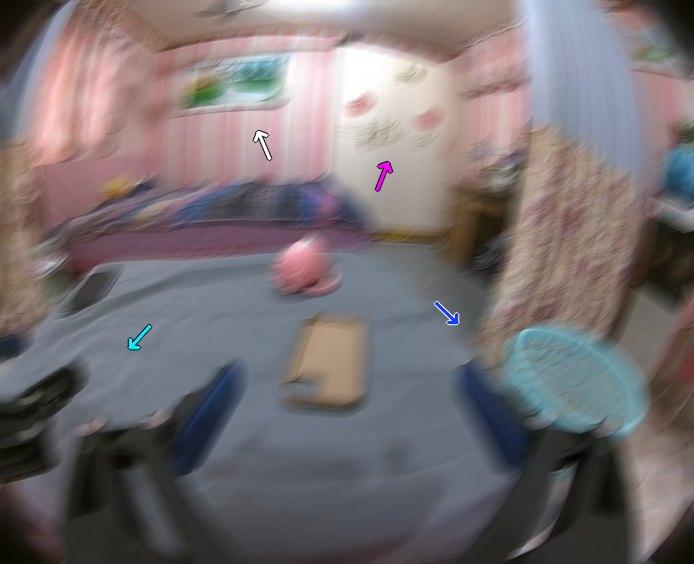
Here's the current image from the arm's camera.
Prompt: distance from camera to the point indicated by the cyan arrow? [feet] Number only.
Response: 0.8

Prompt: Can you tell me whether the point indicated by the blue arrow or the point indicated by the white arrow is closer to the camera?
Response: point indicated by the blue arrow

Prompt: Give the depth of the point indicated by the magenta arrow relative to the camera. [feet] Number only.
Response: 8.3

